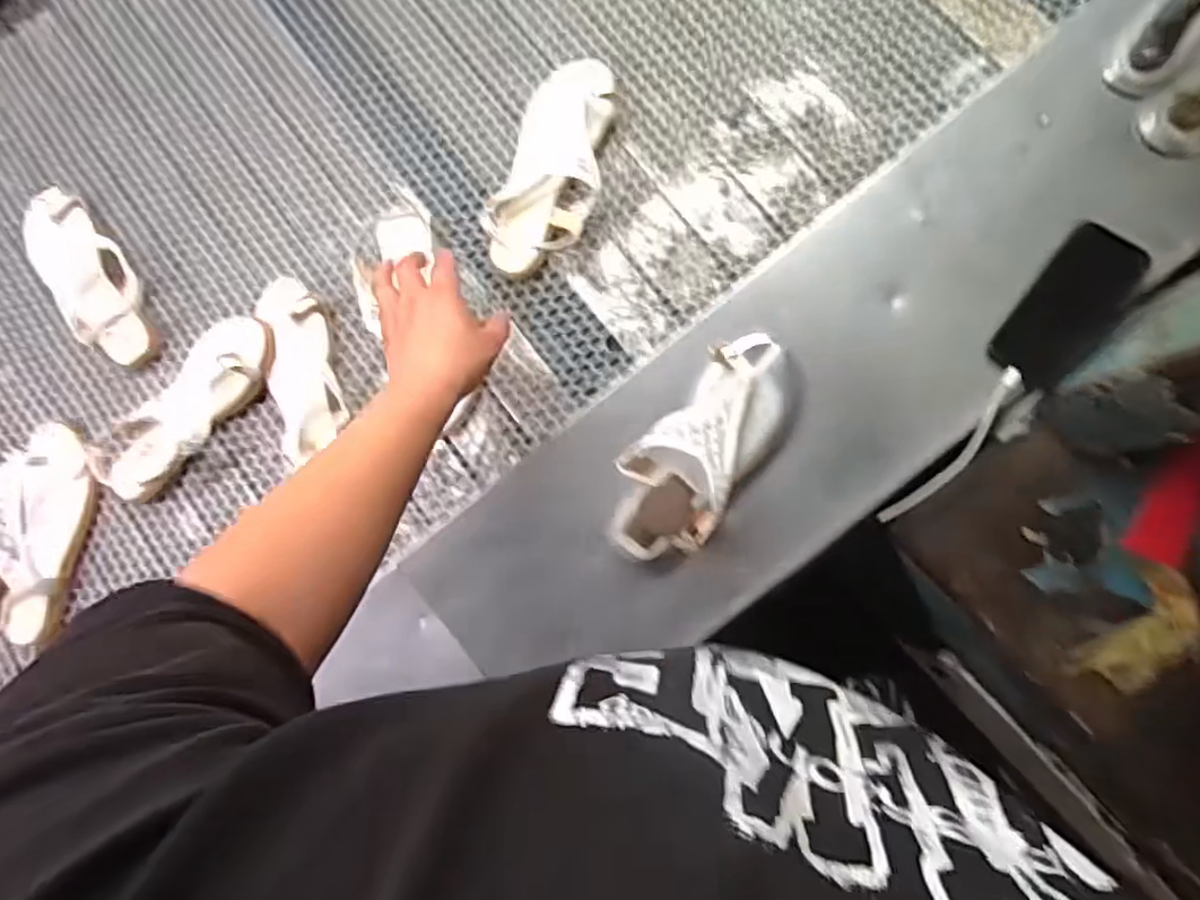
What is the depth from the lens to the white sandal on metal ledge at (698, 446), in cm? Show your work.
Opposite edges: (778, 342), (621, 551)
Actual span across the view ≈ 23.6 cm
Span in pixels = √((778 − 621)² + (551 − 342)²) = 261 px
Focal length ≈ 700 px
Depth = focal length × actual span / span in pixels = 700 × 23.6 / 261 = 63.3 cm
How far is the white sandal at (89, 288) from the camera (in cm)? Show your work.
Opposite edges: (39, 192), (139, 364)
Actual span across the view ≈ 22.0 cm
Span in pixels = √((139 − 39)² + (364 − 192)²) = 199 px
Depth = focal length × actual span / span in pixels = 700 × 22.0 / 199 = 77.4 cm
